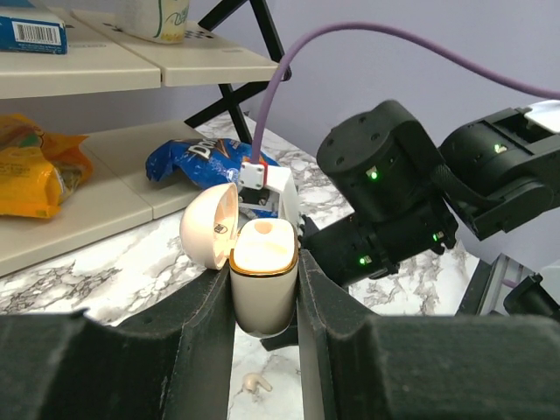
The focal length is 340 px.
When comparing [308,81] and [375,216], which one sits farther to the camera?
[308,81]

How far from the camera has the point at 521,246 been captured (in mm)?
695

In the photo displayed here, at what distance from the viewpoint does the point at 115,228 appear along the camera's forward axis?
47.7 centimetres

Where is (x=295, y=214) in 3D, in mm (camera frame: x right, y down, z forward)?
(12, 1, 310)

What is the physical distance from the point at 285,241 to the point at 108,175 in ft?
1.698

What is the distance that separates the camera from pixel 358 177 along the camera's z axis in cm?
22.0

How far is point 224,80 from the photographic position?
0.477 m

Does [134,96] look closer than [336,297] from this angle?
No

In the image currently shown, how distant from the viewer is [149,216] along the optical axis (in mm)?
515

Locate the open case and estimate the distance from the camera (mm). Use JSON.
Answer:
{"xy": [262, 257], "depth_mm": 111}

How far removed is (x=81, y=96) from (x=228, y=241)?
0.627m

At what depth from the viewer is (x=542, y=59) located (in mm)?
579

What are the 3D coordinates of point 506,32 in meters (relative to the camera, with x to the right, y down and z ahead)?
(0.394, -0.319, 0.596)

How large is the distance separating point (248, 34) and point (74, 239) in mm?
663

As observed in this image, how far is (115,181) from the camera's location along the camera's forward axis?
0.541m

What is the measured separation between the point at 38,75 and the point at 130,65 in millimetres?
100

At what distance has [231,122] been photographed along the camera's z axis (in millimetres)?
892

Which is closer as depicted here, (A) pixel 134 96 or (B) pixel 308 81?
(A) pixel 134 96
